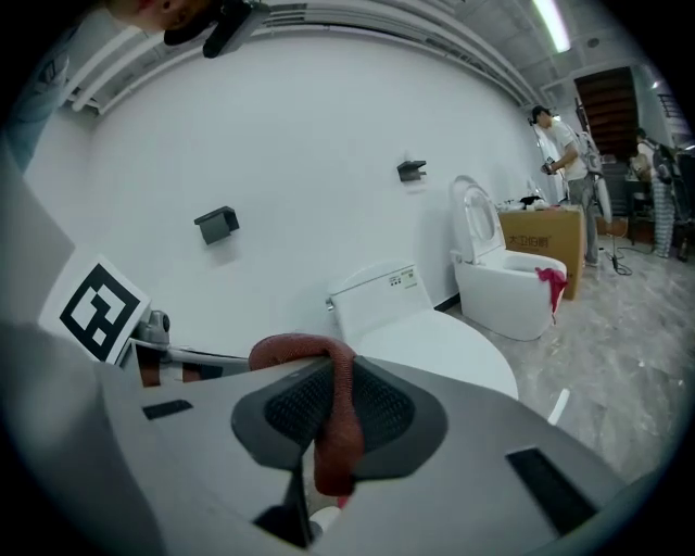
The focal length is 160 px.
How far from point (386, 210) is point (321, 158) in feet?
1.557

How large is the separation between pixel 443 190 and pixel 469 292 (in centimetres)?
75.9

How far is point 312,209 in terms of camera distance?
0.822m

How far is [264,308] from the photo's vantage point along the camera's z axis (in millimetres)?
834

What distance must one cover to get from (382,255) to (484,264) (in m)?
0.633

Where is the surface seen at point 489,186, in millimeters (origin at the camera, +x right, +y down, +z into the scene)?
(1395, -876, 1184)

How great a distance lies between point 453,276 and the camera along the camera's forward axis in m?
1.170

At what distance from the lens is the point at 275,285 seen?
83.2cm

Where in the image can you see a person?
[559,147]

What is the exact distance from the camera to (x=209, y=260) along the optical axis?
0.711 metres

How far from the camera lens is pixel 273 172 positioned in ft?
2.395

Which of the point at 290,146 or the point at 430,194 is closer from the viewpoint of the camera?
the point at 290,146

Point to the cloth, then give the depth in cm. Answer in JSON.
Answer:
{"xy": [332, 418], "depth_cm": 9.0}

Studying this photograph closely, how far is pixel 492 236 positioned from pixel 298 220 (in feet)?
4.005

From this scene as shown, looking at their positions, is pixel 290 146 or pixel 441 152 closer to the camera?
pixel 290 146

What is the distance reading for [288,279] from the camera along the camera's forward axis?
84.7cm

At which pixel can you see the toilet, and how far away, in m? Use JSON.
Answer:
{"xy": [426, 325], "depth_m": 0.496}

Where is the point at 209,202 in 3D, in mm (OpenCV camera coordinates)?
(-711, -379, 660)

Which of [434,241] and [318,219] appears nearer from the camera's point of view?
[318,219]

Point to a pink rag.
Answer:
[553, 280]

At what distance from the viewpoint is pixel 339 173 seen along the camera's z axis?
2.706 feet
